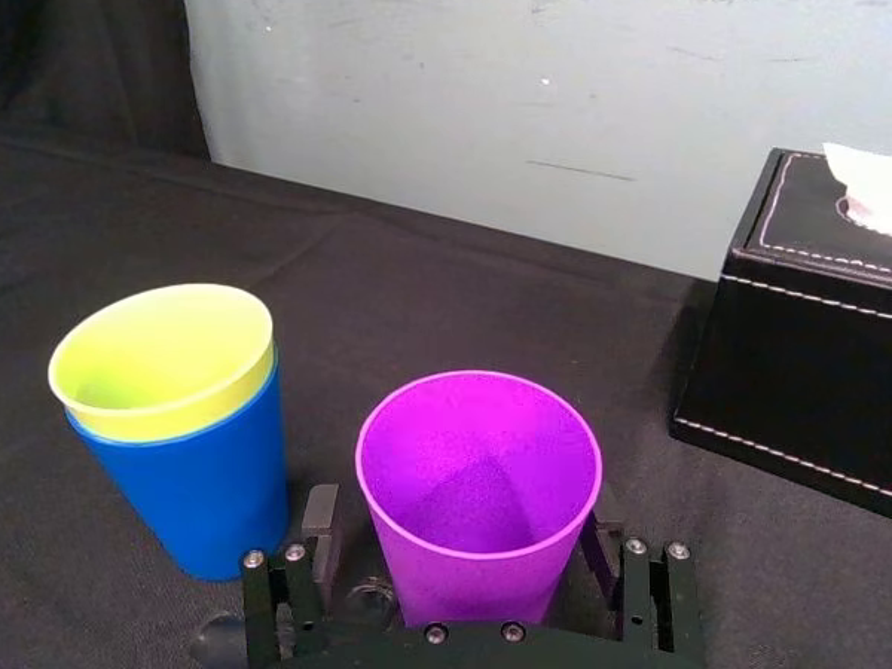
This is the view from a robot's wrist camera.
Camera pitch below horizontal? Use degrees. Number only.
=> 37
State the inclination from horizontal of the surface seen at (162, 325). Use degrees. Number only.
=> 85
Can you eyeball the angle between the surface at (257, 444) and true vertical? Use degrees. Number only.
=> 8
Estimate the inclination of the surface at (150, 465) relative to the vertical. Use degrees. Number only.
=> 6
